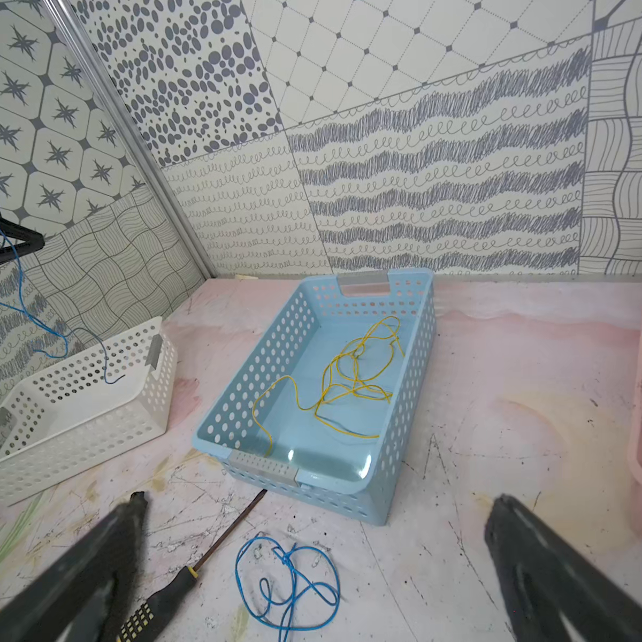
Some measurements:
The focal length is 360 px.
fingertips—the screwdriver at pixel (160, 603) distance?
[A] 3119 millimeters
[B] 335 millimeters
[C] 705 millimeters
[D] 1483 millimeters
[B]
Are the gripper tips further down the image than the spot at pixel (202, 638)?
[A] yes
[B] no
[B]
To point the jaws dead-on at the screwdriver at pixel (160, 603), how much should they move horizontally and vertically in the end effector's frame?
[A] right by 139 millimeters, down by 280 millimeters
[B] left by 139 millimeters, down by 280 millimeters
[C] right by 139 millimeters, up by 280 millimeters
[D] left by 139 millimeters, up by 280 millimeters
[B]
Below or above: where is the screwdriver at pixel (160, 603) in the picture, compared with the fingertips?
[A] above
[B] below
[B]
